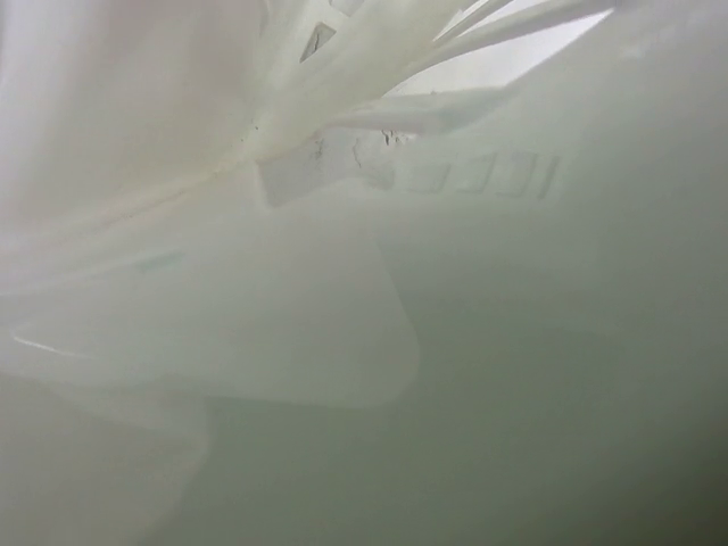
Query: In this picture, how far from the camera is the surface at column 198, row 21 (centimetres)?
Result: Roughly 14.2 centimetres from the viewpoint.
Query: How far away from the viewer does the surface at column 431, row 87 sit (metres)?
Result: I'd say 0.161 metres.
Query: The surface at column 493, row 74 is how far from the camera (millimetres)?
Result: Depth: 165 millimetres.
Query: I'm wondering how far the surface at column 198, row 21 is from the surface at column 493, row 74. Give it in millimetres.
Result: 104 millimetres or so.
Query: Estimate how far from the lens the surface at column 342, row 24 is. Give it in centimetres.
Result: About 15.0 centimetres from the camera.
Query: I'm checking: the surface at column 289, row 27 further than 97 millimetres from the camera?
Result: Yes.
